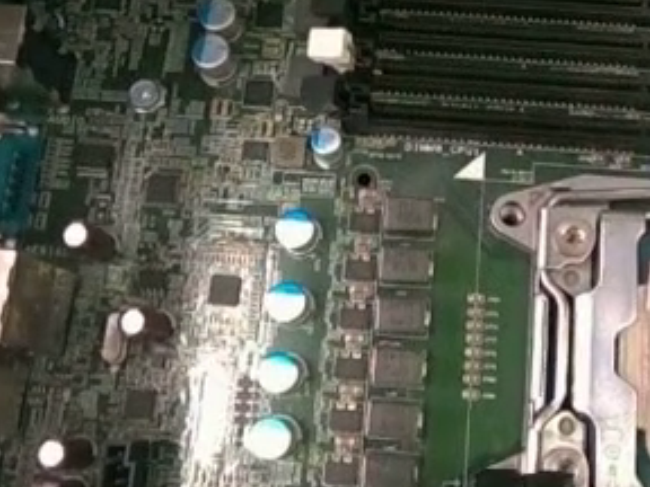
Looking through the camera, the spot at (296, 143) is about 7.7 inches away.
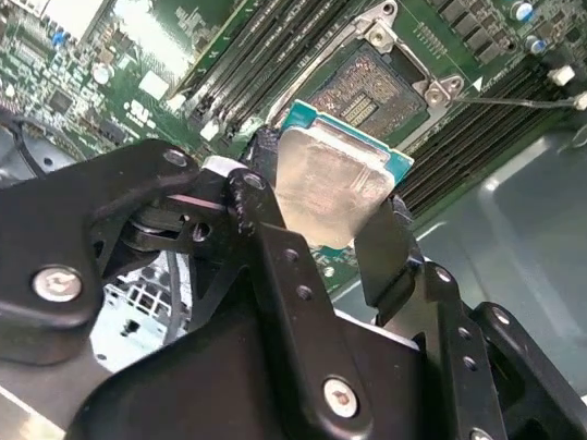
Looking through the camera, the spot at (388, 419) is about 2.8 inches away.
